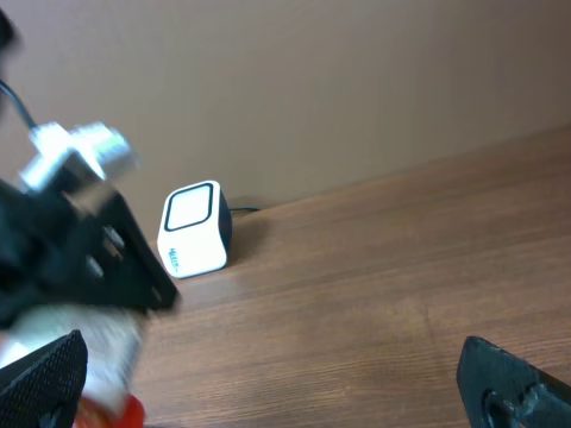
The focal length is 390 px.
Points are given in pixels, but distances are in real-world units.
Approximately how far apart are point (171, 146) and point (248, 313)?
0.314 m

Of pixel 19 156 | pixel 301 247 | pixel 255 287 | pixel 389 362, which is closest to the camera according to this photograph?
pixel 389 362

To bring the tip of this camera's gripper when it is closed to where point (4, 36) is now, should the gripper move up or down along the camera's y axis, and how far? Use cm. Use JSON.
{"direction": "up", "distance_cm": 12.9}

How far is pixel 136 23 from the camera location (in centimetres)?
52.0

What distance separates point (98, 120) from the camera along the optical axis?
0.585 m

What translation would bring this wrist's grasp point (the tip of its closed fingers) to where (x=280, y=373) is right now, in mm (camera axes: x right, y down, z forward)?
(-1, 102, 235)

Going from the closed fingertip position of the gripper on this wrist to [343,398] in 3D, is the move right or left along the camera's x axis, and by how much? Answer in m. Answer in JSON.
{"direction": "right", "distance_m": 0.047}

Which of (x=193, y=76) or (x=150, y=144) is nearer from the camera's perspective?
(x=193, y=76)

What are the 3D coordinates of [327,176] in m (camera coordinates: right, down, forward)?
(0.067, -0.060, 0.621)

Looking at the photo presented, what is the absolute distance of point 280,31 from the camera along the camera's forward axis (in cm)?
52.4

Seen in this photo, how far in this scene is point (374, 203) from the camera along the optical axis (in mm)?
548

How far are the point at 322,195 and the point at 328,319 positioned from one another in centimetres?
28.4

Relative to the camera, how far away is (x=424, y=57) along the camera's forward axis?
0.538m

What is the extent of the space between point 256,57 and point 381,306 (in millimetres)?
376

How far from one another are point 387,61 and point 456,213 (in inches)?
9.20

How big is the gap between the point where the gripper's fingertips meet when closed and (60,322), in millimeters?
132

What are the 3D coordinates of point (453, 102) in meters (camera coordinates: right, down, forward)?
(0.244, -0.161, 0.565)

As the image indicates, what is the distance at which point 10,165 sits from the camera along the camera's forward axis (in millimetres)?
620

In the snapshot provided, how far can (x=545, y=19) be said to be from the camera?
0.515m

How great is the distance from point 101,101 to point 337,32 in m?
0.359

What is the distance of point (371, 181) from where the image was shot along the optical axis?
24.15 inches

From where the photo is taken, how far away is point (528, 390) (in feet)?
0.233

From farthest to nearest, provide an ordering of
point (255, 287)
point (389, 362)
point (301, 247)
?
point (301, 247)
point (255, 287)
point (389, 362)

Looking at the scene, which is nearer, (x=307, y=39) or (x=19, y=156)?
(x=307, y=39)

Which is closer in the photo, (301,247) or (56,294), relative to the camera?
(56,294)

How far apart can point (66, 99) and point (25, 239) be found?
19.55 inches

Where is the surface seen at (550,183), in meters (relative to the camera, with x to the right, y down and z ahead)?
(0.310, -0.036, 0.459)
